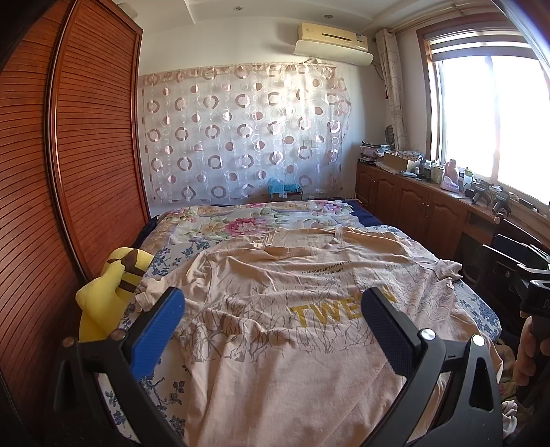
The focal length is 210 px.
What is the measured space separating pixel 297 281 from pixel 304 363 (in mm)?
169

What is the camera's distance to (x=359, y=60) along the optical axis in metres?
1.64

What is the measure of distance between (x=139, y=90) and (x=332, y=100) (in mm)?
2073

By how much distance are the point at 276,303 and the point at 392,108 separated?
2352mm

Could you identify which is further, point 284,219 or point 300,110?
point 300,110

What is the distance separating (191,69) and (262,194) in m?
1.58

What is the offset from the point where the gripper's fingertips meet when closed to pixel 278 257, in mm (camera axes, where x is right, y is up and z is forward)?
(12, -25, 313)

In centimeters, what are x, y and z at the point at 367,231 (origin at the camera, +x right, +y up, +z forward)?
(25.1, -0.8, 52.3)

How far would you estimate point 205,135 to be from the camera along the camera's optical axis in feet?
6.21

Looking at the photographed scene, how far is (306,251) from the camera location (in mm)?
458

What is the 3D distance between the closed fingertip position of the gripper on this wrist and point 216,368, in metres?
0.17

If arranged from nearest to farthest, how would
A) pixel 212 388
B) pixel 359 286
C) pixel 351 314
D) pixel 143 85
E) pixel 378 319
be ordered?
pixel 378 319, pixel 212 388, pixel 351 314, pixel 359 286, pixel 143 85

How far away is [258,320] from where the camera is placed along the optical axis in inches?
11.70

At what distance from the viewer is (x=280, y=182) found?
7.228ft

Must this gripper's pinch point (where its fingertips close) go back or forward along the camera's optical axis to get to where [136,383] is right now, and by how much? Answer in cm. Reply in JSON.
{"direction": "back", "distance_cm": 9.0}

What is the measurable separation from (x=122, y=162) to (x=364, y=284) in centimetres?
122.0

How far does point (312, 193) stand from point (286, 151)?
0.55 m

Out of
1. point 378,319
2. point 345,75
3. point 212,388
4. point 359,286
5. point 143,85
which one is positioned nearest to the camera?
point 378,319

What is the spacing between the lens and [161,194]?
80.71 inches

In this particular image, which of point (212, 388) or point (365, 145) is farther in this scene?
point (365, 145)

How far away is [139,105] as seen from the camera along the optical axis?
1601 mm

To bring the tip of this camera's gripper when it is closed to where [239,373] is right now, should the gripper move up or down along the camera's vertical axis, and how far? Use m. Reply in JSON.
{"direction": "down", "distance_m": 0.141}

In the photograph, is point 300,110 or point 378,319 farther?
point 300,110

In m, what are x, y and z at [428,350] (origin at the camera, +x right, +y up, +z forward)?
(0.054, -0.043, 0.050)

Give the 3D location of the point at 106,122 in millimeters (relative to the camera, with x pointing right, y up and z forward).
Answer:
(-806, 514, 683)

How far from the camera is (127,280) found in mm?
479

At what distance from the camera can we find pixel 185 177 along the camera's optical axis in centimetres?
202.9
